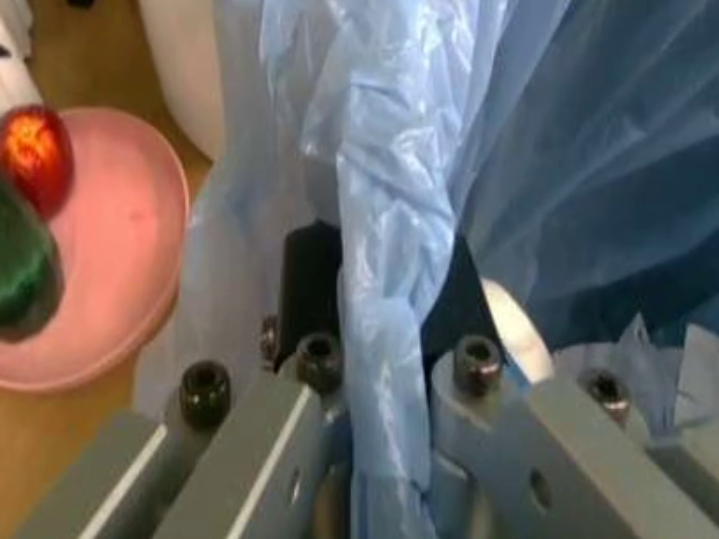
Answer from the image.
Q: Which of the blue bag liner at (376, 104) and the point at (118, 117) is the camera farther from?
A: point at (118, 117)
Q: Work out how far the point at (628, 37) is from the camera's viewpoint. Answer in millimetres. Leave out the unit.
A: 196
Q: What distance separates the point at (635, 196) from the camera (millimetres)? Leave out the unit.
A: 235
